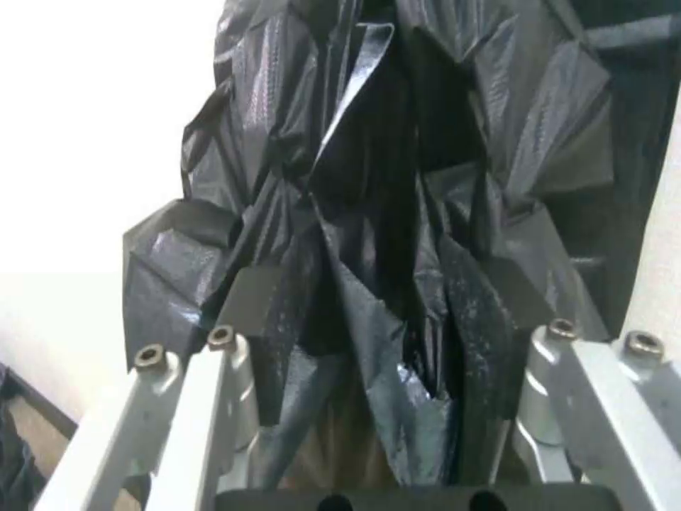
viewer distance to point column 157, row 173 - 36.7 cm
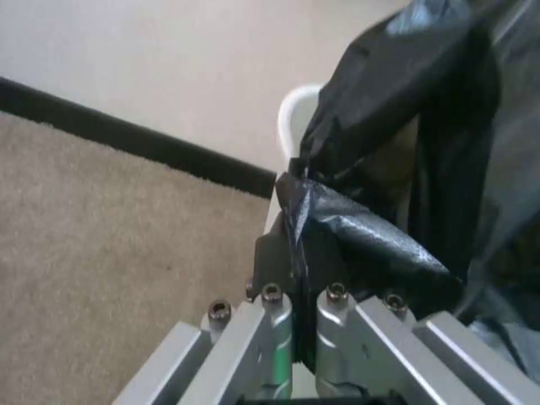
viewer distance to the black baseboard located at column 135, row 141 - 57.0 cm
